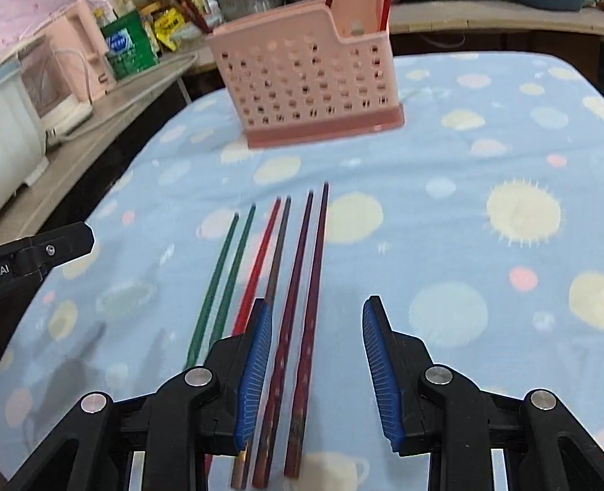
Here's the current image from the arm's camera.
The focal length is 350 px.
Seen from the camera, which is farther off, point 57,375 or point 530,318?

Point 57,375

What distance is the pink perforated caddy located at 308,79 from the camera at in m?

~0.328 m

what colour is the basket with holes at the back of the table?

the basket is pink.

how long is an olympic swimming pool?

50 metres

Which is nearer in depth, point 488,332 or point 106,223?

Point 488,332

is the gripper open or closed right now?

it's open

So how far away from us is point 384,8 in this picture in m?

~0.290 m

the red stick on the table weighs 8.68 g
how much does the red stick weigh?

the red stick weighs 8.68 g.

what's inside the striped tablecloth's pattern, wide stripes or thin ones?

neither, it has dots, not stripes

